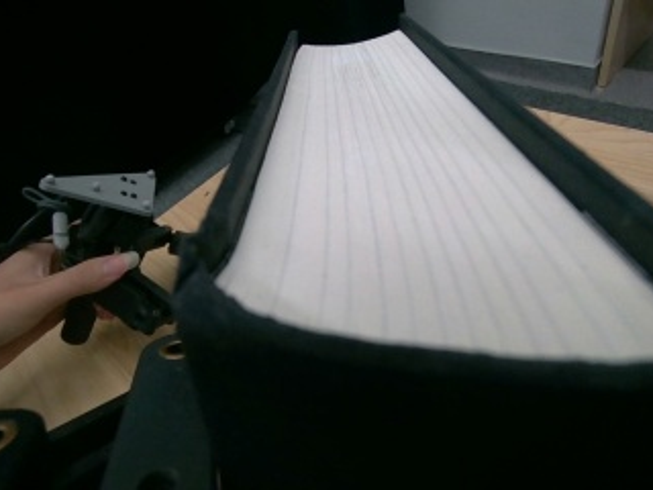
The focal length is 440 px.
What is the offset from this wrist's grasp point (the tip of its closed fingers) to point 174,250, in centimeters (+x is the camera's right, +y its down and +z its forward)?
(-15.7, -0.3, 32.1)

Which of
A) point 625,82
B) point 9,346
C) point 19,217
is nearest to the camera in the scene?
point 9,346

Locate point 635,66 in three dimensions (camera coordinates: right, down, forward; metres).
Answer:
(1.000, -0.578, 1.431)

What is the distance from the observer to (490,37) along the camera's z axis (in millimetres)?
1557

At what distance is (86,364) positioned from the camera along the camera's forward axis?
402 mm

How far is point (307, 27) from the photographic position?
5.308 ft

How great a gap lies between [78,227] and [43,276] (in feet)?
0.156

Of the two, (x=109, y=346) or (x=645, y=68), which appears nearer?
(x=109, y=346)

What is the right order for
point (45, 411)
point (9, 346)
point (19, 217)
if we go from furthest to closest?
point (19, 217) → point (45, 411) → point (9, 346)

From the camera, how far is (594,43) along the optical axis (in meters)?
1.348

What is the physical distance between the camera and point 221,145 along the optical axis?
5.736 feet

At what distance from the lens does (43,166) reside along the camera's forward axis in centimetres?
122.4

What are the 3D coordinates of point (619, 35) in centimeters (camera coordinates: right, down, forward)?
(87.1, -62.2, 131.4)

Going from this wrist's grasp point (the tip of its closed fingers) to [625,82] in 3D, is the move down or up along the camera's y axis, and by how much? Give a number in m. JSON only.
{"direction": "up", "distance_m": 0.518}

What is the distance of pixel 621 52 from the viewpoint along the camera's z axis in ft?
4.558

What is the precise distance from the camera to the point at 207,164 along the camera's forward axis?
1.685 m

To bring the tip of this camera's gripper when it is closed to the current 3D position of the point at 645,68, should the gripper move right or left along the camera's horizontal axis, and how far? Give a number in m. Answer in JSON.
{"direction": "right", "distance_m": 1.012}

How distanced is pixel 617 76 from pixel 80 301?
1.662m

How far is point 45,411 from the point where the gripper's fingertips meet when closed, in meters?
0.388

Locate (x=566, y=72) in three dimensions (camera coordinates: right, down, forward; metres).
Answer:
(0.786, -0.566, 1.450)

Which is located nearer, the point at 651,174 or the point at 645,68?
the point at 651,174

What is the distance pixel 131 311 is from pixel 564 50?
1.577m

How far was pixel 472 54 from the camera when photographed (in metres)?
1.638

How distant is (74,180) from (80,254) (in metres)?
0.056

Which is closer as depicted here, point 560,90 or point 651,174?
point 651,174

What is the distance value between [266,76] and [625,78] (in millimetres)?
1211

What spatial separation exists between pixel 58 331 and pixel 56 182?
21.3 cm
